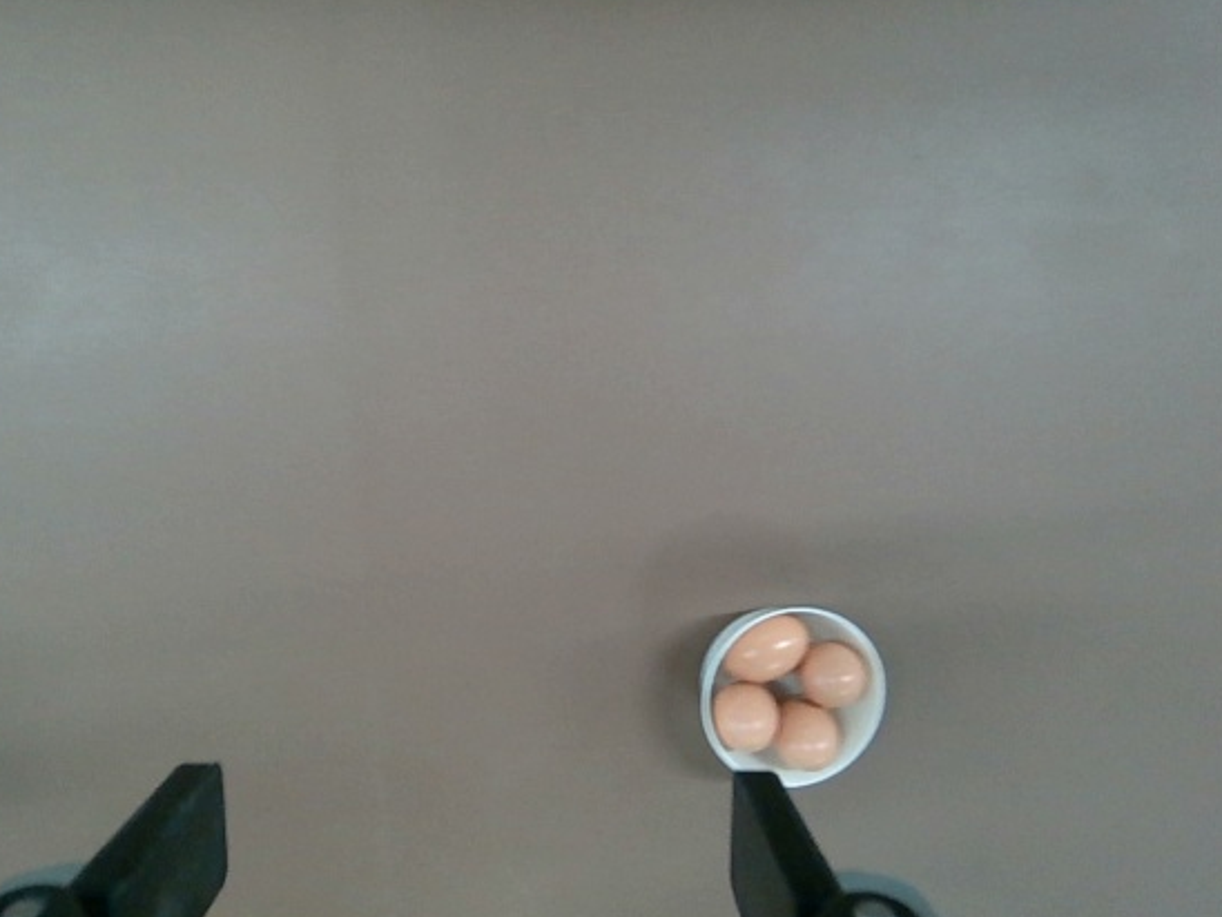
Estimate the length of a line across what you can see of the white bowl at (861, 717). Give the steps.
True size ≈ 11.9 cm
Edge pixels: (701, 697), (884, 697)
Size in pixels = 884 − 701 = 183 px
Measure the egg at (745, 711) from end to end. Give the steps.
True size ≈ 4.1 cm
Edge pixels: (745, 683), (745, 750)
Size in pixels = 750 − 683 = 67 px
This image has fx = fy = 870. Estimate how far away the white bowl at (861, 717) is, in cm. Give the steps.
Distance = focal length × true size ÷ size in pixels = 870 × 11.9 ÷ 183 = 56.6 cm
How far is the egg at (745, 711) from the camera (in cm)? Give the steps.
Distance = focal length × true size ÷ size in pixels = 870 × 4.1 ÷ 67 = 53.2 cm
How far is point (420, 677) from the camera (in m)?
0.566
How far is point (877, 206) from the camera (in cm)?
56.0
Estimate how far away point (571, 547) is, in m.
0.566
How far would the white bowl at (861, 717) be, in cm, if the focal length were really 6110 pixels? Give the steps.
Distance = focal length × true size ÷ size in pixels = 6110 × 11.9 ÷ 183 = 397.3 cm
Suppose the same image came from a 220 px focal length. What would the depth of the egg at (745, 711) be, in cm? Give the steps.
Distance = focal length × true size ÷ size in pixels = 220 × 4.1 ÷ 67 = 13.5 cm
